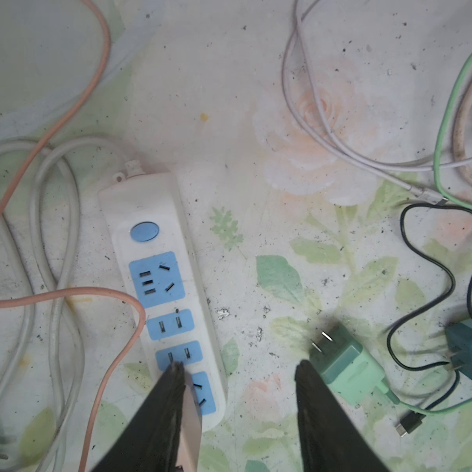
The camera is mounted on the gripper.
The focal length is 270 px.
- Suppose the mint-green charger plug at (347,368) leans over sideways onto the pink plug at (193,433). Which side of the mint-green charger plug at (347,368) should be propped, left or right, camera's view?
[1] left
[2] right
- [1] left
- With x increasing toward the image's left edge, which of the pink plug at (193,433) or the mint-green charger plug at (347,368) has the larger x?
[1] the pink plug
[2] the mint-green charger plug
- [1] the pink plug
